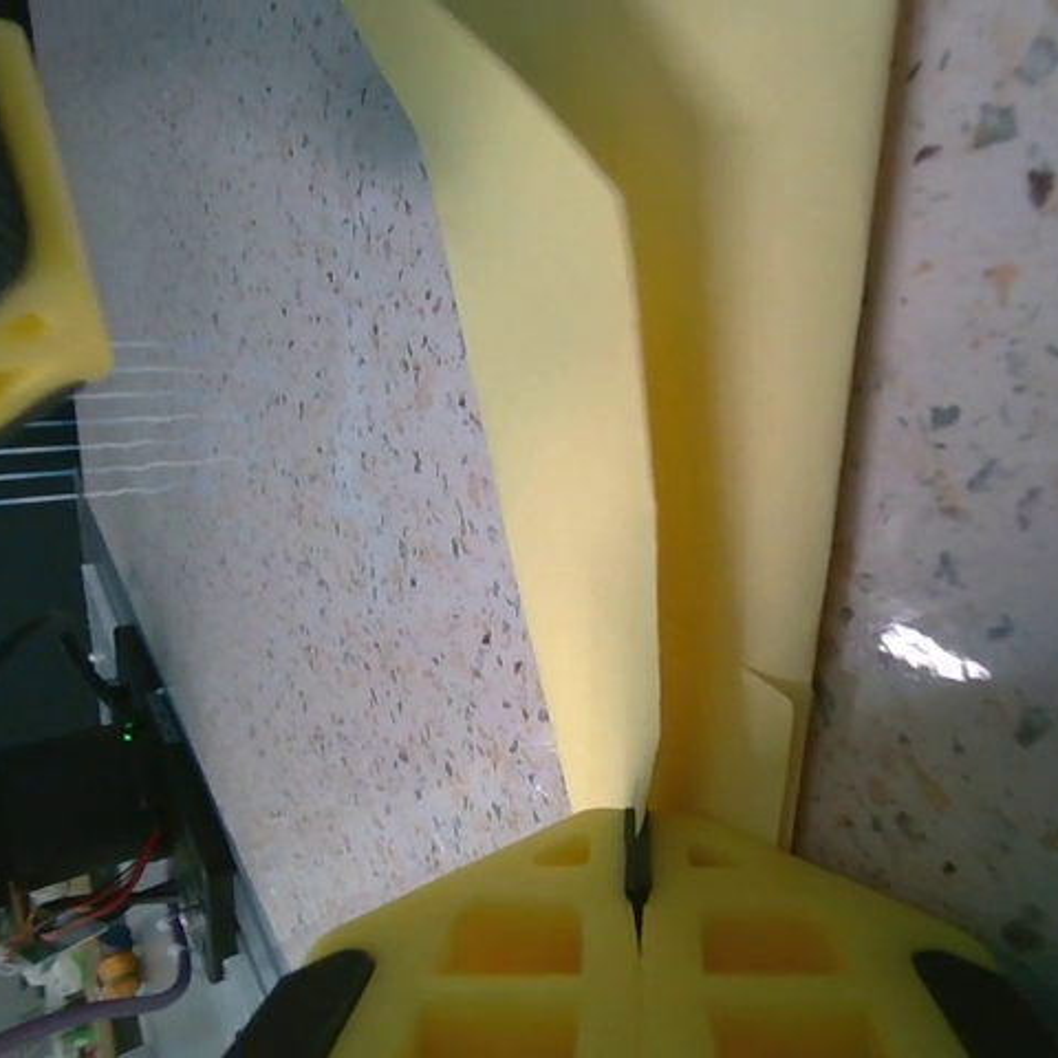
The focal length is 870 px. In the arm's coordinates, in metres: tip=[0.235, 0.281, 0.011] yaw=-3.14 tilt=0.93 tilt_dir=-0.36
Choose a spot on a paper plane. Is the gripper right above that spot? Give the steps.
Paper plane: at (682, 331)
Going straight down, the gripper lands at: (688, 838)
Error right in the picture ≈ 0.005 m
Error up in the picture ≈ 0.055 m
Picture right, in the arm's axes = (cos(yaw), sin(yaw)) = (cos(-3.14), sin(-3.14)) = (-1.000, -0.002)
Picture up, in the arm's axes = (-sin(yaw), cos(yaw)) = (0.002, -1.000)
Move = error right · picture right + error up · picture up = 0.005 · (-1.000, -0.002) + 0.055 · (0.002, -1.000) = (-0.005, -0.055) m
Goal = tip + move = (0.235, 0.281) + (-0.005, -0.055) = (0.230, 0.226) m
Distance to move = √((-0.005)² + (-0.055)²) = 0.055 m
Lined up (within 0.02 m)? 0.055 ≥ 0.02, so no
